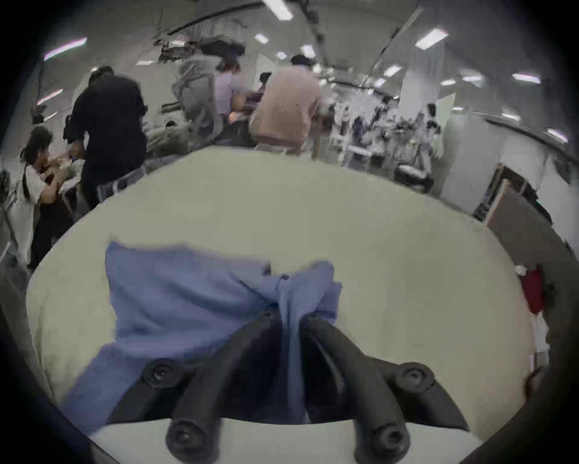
distance from camera to the spot at pixel column 263, row 259, in millimetres? A rough figure will do.
289
Which is farther out, the spot at pixel column 420, row 159 or the spot at pixel column 368, row 142?
spot at pixel column 368, row 142
Depth estimate for the spot at pixel column 216, row 219, please. Use millimetres. A rough figure will do.
356
I'm checking: the spot at pixel column 269, row 133 further than 1800 mm from the camera?
No.
